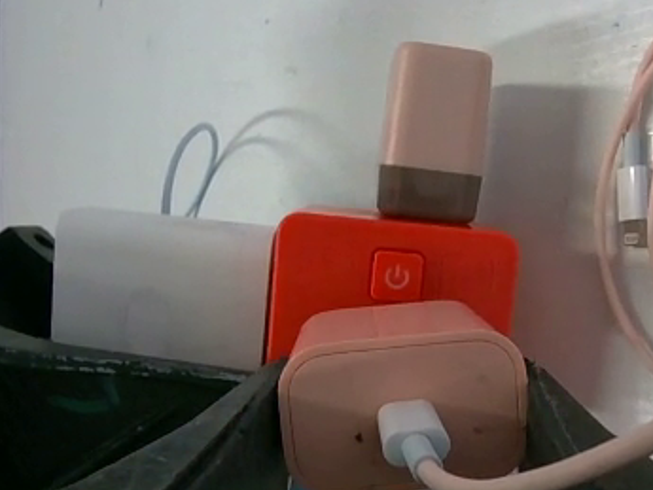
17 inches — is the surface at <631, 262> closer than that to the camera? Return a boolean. True
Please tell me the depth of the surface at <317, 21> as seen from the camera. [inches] 12.2
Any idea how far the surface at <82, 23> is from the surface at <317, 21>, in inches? 10.5
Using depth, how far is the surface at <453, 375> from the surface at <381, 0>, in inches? 7.5
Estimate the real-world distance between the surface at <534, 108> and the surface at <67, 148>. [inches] 15.7
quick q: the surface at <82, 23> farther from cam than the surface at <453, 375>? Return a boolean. True
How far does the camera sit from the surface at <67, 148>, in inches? 21.3
